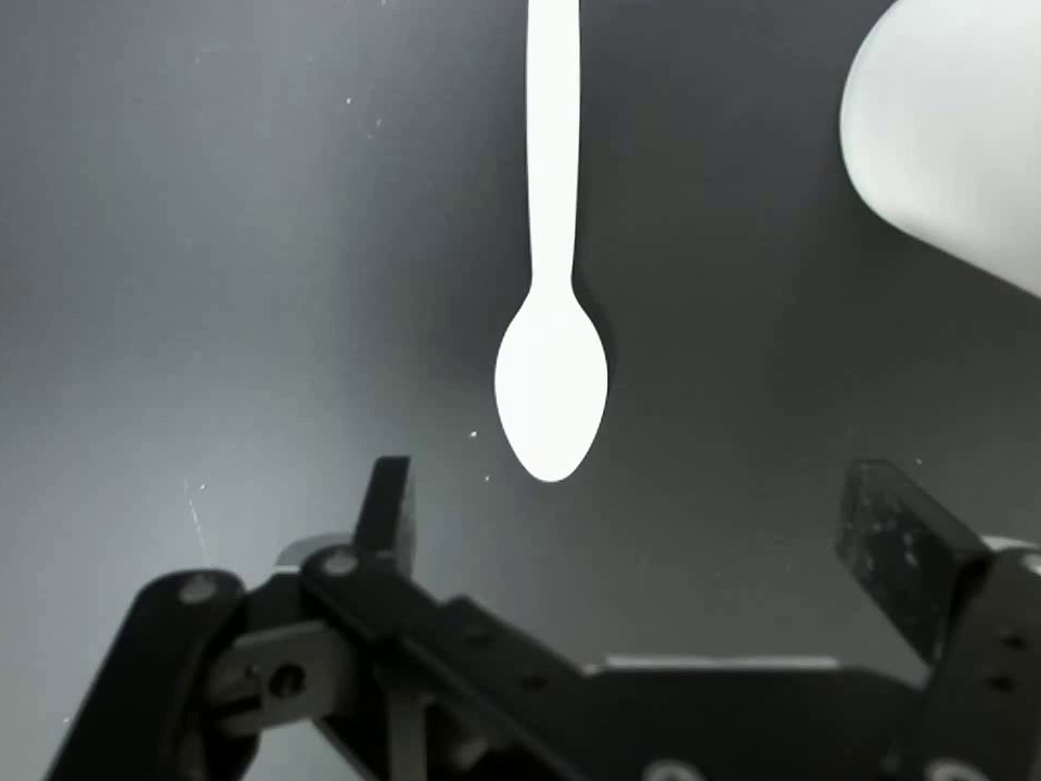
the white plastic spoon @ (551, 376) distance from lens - 0.23 m
